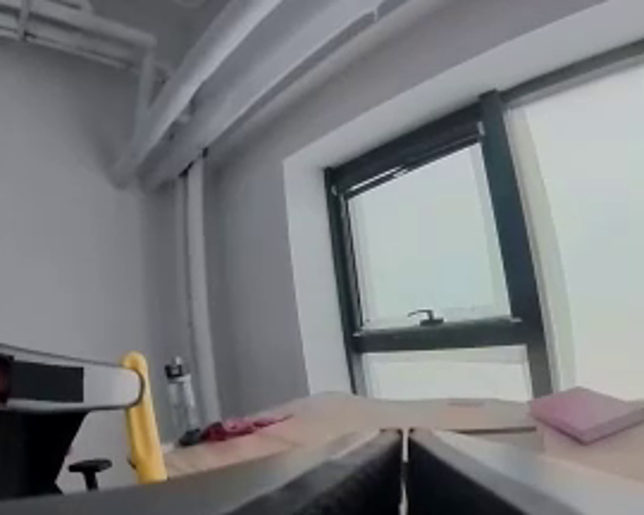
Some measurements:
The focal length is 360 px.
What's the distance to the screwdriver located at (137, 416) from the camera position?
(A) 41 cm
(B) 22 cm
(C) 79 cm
(B)
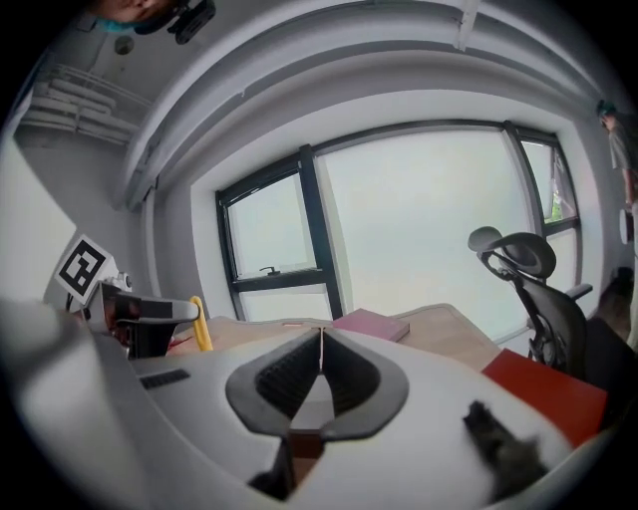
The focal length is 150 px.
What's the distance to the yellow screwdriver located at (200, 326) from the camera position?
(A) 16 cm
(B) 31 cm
(A)
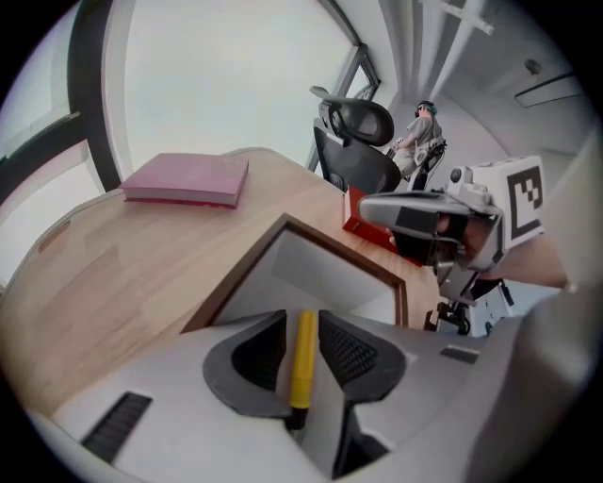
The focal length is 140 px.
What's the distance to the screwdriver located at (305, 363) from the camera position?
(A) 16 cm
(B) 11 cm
(B)
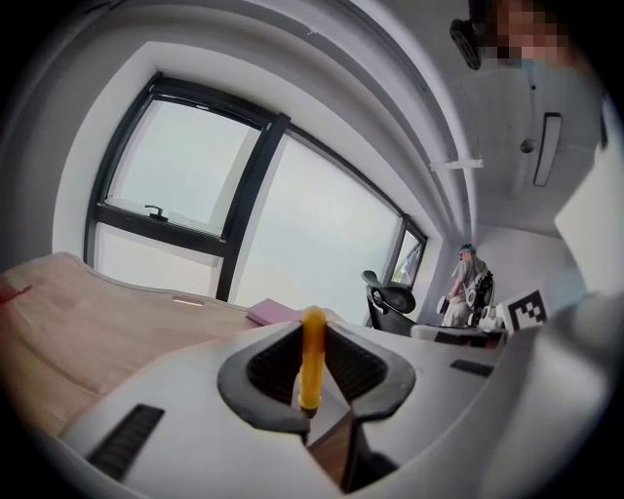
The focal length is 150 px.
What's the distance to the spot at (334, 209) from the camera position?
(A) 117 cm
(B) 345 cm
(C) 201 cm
(A)
